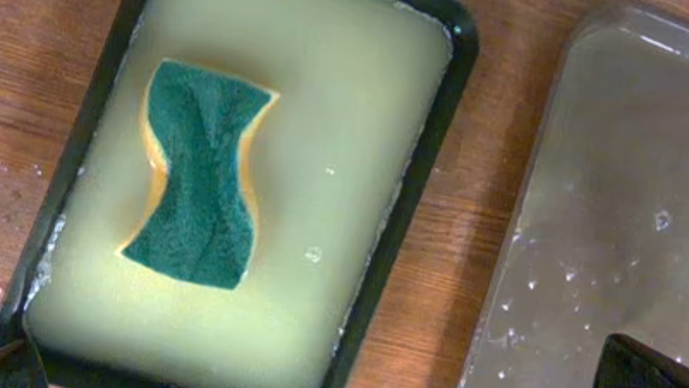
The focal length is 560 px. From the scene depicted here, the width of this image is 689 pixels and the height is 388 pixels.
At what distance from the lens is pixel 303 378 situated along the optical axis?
1.157ft

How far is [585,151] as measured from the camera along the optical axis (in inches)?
15.13

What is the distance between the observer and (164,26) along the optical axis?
0.313 meters

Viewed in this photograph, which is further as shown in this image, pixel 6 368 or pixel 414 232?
pixel 414 232

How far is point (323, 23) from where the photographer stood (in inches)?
13.07

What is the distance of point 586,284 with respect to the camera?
394mm

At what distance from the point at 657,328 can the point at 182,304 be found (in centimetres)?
33.1

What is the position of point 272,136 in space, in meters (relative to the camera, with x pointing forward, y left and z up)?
(0.333, 0.044, 0.035)

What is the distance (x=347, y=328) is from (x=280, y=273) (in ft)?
0.184

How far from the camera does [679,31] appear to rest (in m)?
0.391

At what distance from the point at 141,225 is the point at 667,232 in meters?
0.356

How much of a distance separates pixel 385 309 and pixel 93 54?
0.236 meters

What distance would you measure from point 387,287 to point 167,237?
14.2cm

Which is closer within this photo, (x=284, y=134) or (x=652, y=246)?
(x=284, y=134)

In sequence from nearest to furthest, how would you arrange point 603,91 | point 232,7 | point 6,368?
point 6,368 → point 232,7 → point 603,91

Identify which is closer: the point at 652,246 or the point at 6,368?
the point at 6,368

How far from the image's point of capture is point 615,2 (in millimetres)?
379

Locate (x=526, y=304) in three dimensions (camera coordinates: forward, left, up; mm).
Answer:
(386, -123, -75)

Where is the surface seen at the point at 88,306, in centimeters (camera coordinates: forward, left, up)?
(31.9, 14.8, -6.5)

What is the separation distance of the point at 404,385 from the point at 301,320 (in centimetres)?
8.5

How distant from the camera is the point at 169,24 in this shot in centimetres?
31.3

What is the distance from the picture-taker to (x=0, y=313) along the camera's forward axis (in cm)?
30.5

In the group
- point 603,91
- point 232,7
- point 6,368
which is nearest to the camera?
point 6,368
